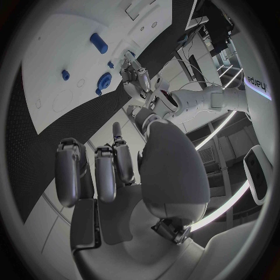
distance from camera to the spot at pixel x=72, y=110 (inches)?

8.7 in.

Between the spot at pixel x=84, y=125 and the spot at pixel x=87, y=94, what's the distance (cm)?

26.2 cm.

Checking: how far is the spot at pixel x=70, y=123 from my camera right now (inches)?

10.5 in.

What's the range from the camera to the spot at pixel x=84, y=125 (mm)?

435 mm.

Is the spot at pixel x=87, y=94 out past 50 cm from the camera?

No.

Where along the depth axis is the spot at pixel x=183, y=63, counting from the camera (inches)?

25.3 in.

